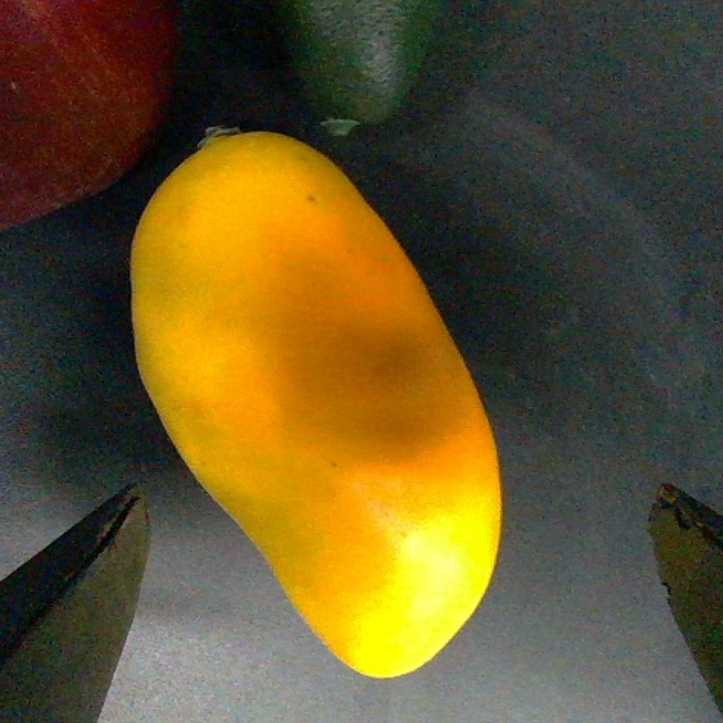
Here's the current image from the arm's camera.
What is the real-world size of the mango at its longest? Tell me briefly.
0.102 m, roughly.
please estimate depth for the mango
Answer in a sentence.
The mango sits about 0.102 m away.
Can you estimate how wide the mango actually is? Tell me briefly.
Best guess: 0.055 m.
